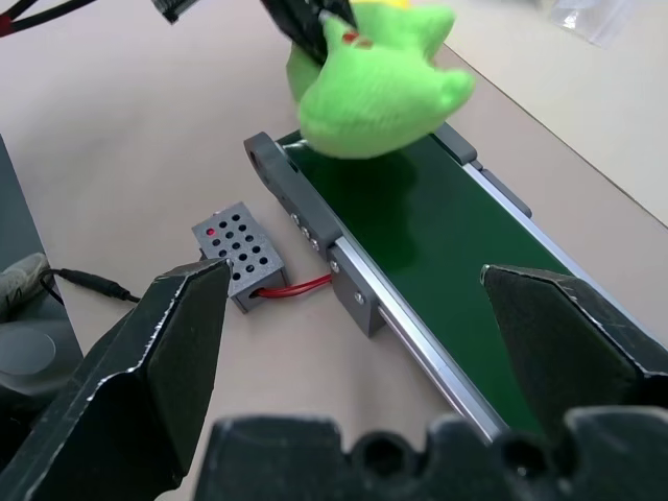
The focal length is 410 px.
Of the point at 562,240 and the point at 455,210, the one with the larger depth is the point at 562,240.
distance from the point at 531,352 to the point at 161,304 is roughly 71 mm
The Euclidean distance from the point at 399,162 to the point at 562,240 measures 144 mm.
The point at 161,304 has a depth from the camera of 68 mm.
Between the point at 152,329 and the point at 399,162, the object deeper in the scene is the point at 399,162.
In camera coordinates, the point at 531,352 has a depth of 82 mm.
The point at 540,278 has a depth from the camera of 78 mm.
